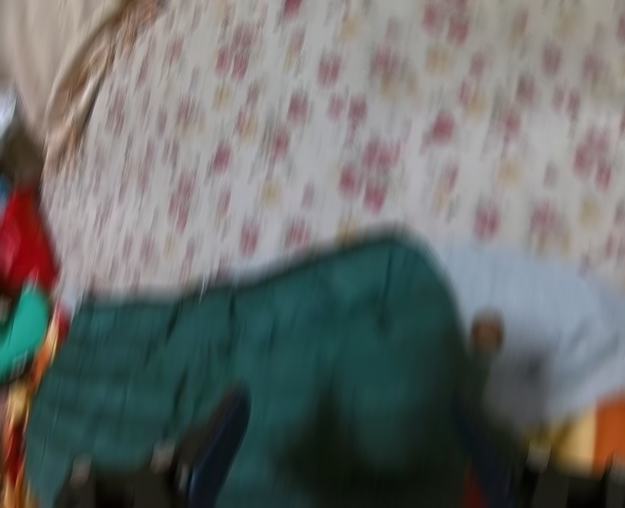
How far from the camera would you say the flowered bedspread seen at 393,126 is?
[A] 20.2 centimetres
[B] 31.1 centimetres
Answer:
[B] 31.1 centimetres
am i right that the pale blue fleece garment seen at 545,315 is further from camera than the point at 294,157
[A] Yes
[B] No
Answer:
[B] No
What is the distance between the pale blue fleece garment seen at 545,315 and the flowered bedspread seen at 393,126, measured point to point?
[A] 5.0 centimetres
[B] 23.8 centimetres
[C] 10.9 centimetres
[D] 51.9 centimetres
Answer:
[B] 23.8 centimetres
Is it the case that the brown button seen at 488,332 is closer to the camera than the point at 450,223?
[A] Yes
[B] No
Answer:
[A] Yes
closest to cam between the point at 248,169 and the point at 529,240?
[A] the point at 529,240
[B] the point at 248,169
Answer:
[A] the point at 529,240
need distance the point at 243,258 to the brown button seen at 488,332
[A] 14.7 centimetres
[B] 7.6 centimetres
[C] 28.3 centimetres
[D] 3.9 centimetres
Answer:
[C] 28.3 centimetres
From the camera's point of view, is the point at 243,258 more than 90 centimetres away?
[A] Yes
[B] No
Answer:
[B] No
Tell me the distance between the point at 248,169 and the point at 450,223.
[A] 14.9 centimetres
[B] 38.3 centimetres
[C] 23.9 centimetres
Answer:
[C] 23.9 centimetres
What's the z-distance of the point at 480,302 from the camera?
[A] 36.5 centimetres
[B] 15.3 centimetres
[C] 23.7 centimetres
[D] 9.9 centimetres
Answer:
[C] 23.7 centimetres
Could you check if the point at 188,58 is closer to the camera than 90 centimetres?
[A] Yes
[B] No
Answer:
[A] Yes
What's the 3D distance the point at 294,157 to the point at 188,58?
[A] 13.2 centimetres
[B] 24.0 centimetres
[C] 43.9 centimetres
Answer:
[B] 24.0 centimetres
